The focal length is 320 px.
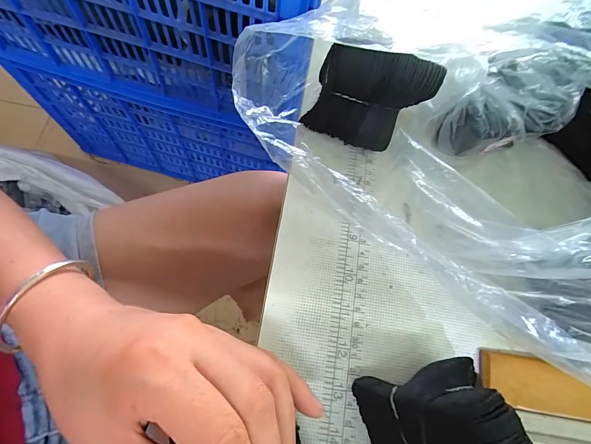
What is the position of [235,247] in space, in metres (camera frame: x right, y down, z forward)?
(-0.067, 0.028, 0.360)

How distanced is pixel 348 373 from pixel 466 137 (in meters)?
0.191

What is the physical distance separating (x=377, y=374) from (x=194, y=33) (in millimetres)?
528

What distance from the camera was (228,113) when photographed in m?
0.650

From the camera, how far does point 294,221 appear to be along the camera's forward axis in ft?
0.794

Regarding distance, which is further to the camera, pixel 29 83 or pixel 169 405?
pixel 29 83

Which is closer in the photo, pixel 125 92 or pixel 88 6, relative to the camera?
pixel 88 6

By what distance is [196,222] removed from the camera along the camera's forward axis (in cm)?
36.3

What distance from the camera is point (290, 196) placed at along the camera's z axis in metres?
0.247

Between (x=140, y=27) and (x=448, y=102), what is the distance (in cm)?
50.6

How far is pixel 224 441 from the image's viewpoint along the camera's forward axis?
0.117 metres

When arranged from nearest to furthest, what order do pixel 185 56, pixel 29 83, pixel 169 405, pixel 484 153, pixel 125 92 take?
pixel 169 405 → pixel 484 153 → pixel 185 56 → pixel 125 92 → pixel 29 83

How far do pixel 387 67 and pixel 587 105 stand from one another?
0.180 metres

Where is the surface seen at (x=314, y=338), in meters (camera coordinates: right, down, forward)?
(0.013, 0.078, 0.216)

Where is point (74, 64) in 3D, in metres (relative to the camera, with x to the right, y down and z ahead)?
(-0.442, -0.315, 0.644)

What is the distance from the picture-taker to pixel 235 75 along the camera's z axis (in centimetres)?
25.2

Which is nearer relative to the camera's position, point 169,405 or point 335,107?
point 169,405

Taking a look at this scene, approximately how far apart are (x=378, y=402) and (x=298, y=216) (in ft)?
0.427

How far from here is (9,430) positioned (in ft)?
0.845

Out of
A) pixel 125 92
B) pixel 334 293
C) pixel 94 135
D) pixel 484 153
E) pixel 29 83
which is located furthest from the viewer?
pixel 94 135

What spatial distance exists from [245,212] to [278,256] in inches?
5.97

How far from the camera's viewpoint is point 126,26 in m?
0.523

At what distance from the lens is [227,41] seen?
19.40 inches
